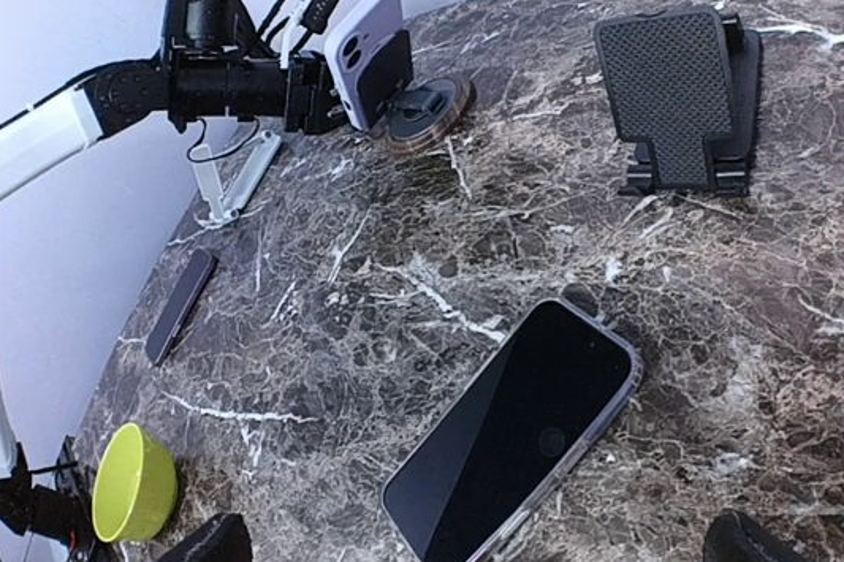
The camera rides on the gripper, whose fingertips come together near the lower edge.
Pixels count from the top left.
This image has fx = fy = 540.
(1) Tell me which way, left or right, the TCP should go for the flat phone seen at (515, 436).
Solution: Right.
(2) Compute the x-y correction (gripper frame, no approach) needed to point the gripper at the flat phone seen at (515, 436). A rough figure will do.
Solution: Right 1 inch; down 4 inches.
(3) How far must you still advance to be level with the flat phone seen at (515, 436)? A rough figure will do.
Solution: About 5 inches.
